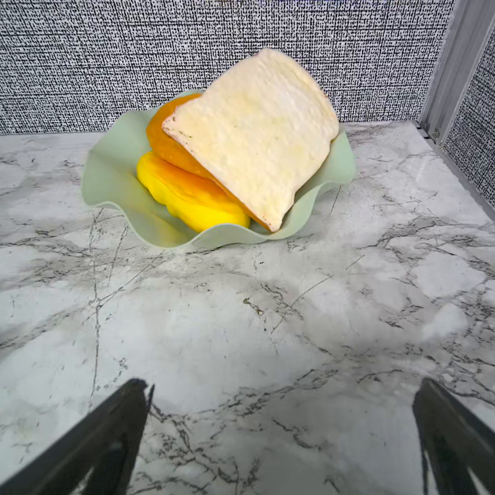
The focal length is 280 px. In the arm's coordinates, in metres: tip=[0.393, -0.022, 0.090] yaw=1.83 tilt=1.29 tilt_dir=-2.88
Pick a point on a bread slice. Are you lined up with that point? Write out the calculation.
Bread slice: pixel (260, 128)
Where the gripper would land if it went straight down: (284, 456)
Error right in the picture ≈ -0.018 m
Error up in the picture ≈ 0.170 m
Picture right, in the arm's axes = (cos(yaw), sin(yaw)) = (cos(1.83), sin(1.83)) = (-0.256, 0.967)
Picture up, in the arm's axes = (-sin(yaw), cos(yaw)) = (-0.967, -0.256)
Move = error right × picture right + error up × picture up = -0.018 × (-0.256, 0.967) + 0.170 × (-0.967, -0.256) = (-0.160, -0.061) m
Goal = tip + move = (0.393, -0.022) + (-0.160, -0.061) = (0.233, -0.083) m
Distance to move = √((-0.160)² + (-0.061)²) = 0.171 m
Lined up (within 0.02 m)? 0.171 ≥ 0.02, so no
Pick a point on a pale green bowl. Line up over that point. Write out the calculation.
Pale green bowl: pixel (111, 186)
Where the gripper would land if it went straight down: (284, 456)
Error right in the picture ≈ -0.137 m
Error up in the picture ≈ 0.152 m
Picture right, in the arm's axes = (cos(yaw), sin(yaw)) = (cos(1.83), sin(1.83)) = (-0.256, 0.967)
Picture up, in the arm's axes = (-sin(yaw), cos(yaw)) = (-0.967, -0.256)
Move = error right × picture right + error up × picture up = -0.137 × (-0.256, 0.967) + 0.152 × (-0.967, -0.256) = (-0.112, -0.171) m
Goal = tip + move = (0.393, -0.022) + (-0.112, -0.171) = (0.281, -0.193) m
Distance to move = √((-0.112)² + (-0.171)²) = 0.204 m
Already lined up (within 0.02 m)? 0.204 ≥ 0.02, so no
